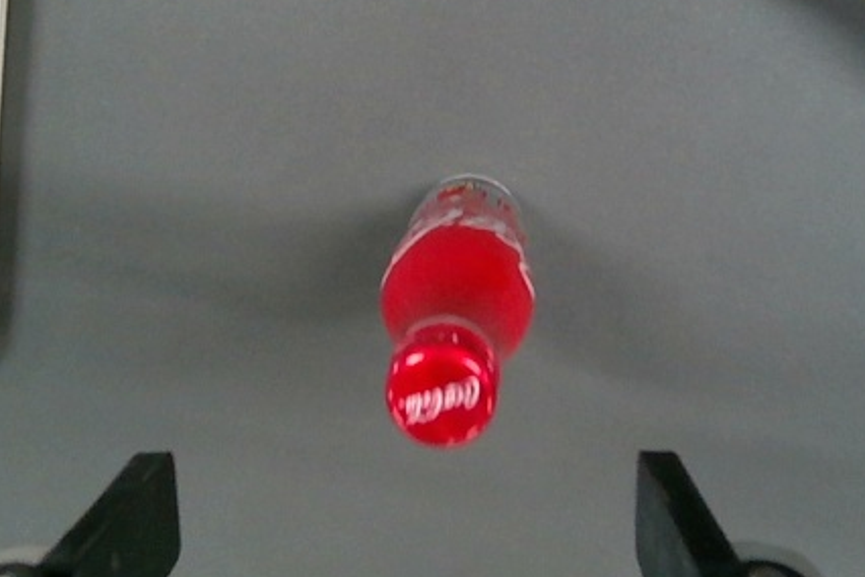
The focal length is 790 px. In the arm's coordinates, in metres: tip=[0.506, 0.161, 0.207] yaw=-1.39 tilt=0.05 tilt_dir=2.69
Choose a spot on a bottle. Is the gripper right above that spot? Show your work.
Bottle: at (459, 287)
Going straight down, the gripper lands at: (413, 390)
Error right in the picture ≈ 0.010 m
Error up in the picture ≈ 0.012 m
Picture right, in the arm's axes = (cos(yaw), sin(yaw)) = (cos(-1.39), sin(-1.39)) = (0.180, -0.984)
Picture up, in the arm's axes = (-sin(yaw), cos(yaw)) = (0.984, 0.180)
Move = error right * picture right + error up * picture up = 0.010 * (0.180, -0.984) + 0.012 * (0.984, 0.180) = (0.014, -0.008) m
Target = tip + move = (0.506, 0.161) + (0.014, -0.008) = (0.520, 0.153) m
Distance to move = sqrt(0.014^2 + (-0.008)^2) = 0.016 m
Lined up (within 0.02 m)? 0.016 < 0.02, so yes
